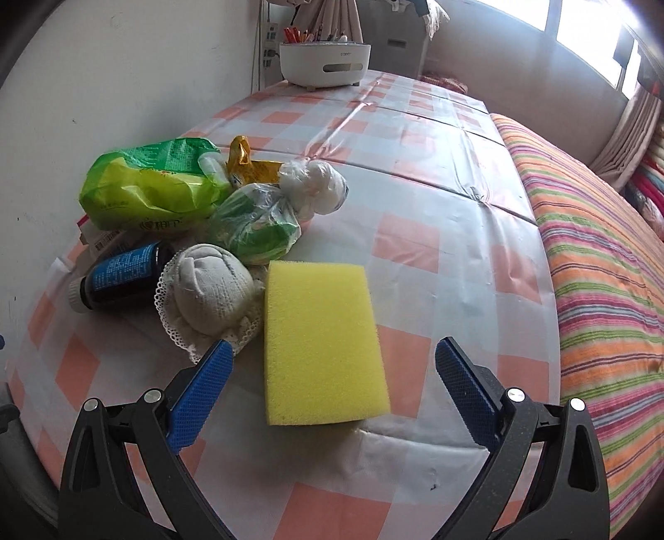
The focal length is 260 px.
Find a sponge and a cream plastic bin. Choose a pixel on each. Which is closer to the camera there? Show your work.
Sponge: pixel (323, 362), depth ≈ 11.5 cm
Cream plastic bin: pixel (321, 64), depth ≈ 40.5 cm
Comparison: 11.5 < 40.5
Closer: sponge
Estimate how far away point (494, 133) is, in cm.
41.2
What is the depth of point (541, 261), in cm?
20.4
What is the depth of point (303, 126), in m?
0.34
